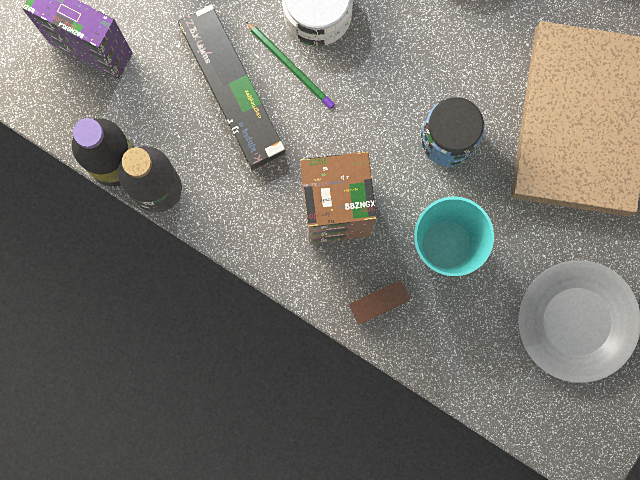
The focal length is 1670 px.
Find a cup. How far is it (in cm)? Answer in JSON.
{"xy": [454, 236], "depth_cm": 197.7}
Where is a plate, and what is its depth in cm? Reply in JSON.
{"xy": [579, 321], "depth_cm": 196.9}
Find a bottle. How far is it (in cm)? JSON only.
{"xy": [100, 148], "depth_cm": 179.4}
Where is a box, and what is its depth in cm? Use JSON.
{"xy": [81, 33], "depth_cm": 181.2}
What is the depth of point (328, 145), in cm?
199.1
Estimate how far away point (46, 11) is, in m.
1.814
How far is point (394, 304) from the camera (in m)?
1.947
